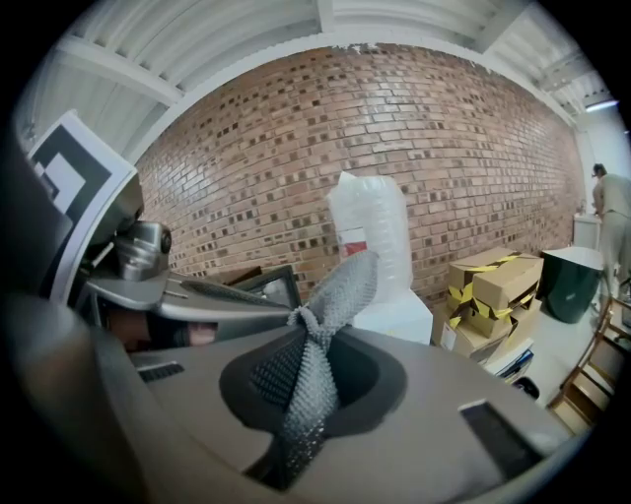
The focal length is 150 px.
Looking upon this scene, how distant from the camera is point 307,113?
688 millimetres

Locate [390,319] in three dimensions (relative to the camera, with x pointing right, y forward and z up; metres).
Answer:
(0.257, 0.463, -0.244)

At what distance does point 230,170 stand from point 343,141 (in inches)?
28.40

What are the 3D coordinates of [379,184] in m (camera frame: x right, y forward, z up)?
(0.190, 0.418, 0.202)

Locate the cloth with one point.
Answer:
(333,294)

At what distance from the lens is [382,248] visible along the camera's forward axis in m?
0.450

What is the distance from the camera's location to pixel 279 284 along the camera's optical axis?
704 millimetres

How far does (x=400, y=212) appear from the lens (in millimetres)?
444

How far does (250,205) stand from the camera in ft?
2.779

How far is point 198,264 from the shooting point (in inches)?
39.39

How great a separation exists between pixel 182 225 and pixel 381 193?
1395mm

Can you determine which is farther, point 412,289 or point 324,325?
point 412,289

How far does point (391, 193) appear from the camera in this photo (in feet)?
1.406

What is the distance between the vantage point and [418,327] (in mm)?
438

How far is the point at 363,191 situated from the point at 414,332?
52.3 cm

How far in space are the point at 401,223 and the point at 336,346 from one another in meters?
0.475

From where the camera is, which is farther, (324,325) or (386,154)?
(386,154)

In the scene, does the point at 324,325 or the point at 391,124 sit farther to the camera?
the point at 391,124
